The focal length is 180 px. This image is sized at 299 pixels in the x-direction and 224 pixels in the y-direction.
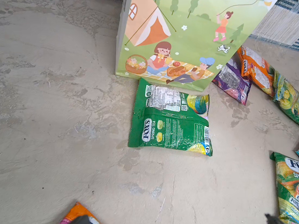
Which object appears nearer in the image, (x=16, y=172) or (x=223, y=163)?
(x=16, y=172)

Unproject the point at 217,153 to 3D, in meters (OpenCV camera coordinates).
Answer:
(0.146, 0.083, 0.367)

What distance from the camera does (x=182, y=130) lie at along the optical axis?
1.137 ft

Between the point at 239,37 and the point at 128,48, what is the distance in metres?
0.20

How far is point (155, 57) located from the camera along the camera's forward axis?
35.2 centimetres

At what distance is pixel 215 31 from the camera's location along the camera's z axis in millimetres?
301

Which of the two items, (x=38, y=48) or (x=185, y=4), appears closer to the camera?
(x=185, y=4)

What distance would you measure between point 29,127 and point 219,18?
13.32 inches

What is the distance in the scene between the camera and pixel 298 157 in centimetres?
41.6

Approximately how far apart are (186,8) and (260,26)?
1.782 ft

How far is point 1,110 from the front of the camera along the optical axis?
12.53 inches

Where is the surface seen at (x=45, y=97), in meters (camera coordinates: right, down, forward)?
(-0.173, -0.022, 0.345)

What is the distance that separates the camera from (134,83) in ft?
1.33

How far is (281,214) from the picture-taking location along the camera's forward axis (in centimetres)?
31.7

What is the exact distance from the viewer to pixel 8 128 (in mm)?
308

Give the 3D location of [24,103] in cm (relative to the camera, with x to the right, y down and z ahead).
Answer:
(-19.8, -1.0, 33.1)

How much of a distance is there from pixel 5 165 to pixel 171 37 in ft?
1.00

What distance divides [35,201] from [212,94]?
394 millimetres

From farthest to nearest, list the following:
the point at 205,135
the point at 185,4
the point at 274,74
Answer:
the point at 274,74 → the point at 205,135 → the point at 185,4

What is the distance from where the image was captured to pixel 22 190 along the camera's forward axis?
271 millimetres

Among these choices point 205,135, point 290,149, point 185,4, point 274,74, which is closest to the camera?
point 185,4

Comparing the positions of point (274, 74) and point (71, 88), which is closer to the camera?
point (71, 88)

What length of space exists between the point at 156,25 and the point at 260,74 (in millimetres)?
364
